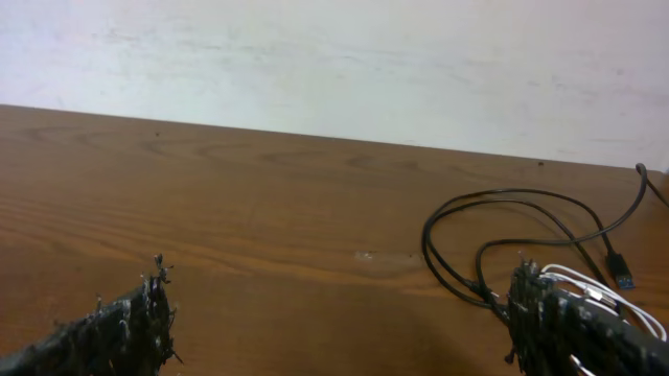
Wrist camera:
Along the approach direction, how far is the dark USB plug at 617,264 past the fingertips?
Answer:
roughly 223 millimeters
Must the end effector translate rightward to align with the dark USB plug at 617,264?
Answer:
yep
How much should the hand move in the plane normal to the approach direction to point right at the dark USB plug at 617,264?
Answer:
right: 304 millimeters / down: 154 millimeters
